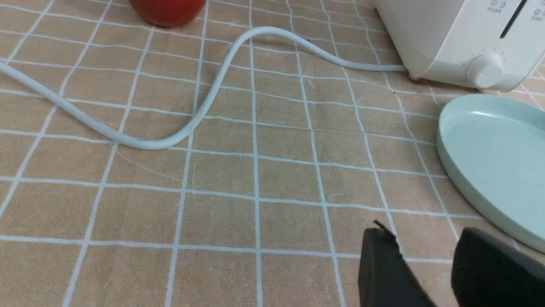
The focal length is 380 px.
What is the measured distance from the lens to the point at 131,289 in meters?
0.187

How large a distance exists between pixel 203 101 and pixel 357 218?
14.4 cm

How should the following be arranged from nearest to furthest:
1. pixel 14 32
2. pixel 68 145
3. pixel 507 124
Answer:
pixel 68 145 < pixel 14 32 < pixel 507 124

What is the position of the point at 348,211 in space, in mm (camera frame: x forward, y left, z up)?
(265, -50, -37)

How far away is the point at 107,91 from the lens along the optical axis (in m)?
0.277

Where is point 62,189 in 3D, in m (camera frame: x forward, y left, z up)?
(0.213, 0.117, -0.017)

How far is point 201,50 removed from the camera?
0.348m

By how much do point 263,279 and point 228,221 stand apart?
0.134 feet

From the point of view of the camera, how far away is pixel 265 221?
0.779ft

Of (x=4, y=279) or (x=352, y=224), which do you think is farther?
(x=352, y=224)

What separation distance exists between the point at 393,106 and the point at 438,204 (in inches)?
4.62

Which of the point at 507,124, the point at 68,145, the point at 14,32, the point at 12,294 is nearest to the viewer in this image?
the point at 12,294

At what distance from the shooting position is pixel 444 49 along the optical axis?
362 millimetres

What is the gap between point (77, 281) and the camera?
18.2cm

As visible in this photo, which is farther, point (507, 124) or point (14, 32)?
point (507, 124)

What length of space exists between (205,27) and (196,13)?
0.072 feet

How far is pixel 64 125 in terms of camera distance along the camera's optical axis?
0.244 metres

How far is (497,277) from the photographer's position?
94 millimetres

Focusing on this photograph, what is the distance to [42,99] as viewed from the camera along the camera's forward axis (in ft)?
0.835

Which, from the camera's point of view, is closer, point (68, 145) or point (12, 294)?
point (12, 294)

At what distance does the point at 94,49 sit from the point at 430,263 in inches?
11.59

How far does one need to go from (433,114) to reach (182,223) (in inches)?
10.99

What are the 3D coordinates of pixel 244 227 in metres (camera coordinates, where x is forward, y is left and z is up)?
(0.230, 0.019, -0.041)
